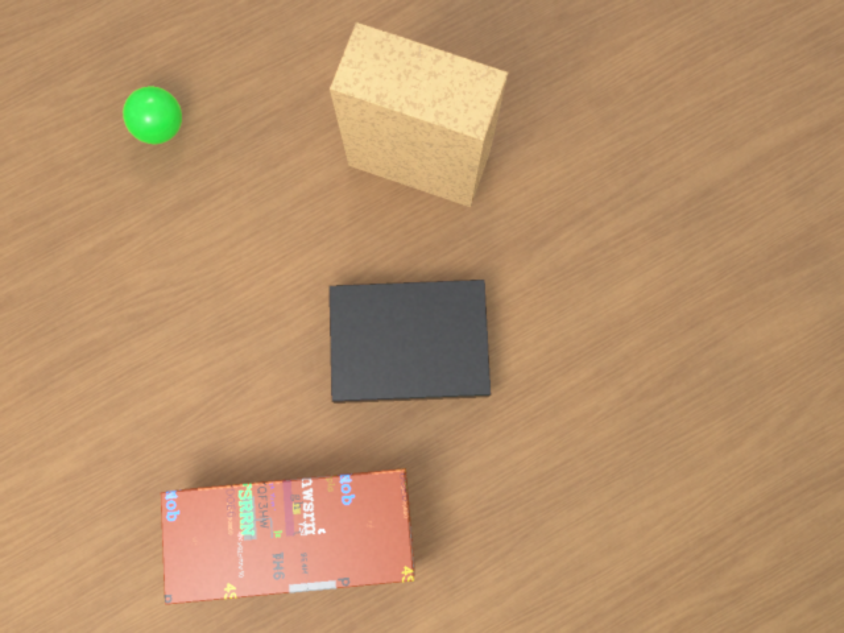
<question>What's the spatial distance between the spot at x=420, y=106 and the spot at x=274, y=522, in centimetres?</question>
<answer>26.2 cm</answer>
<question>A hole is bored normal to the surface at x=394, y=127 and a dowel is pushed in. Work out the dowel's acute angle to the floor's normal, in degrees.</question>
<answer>90°</answer>
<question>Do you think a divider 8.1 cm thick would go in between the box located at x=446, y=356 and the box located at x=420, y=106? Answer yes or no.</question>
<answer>no</answer>
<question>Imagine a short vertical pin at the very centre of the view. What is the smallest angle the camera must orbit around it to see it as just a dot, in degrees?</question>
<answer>10°</answer>
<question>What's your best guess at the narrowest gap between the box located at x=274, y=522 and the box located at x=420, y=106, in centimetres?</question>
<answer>19.0 cm</answer>
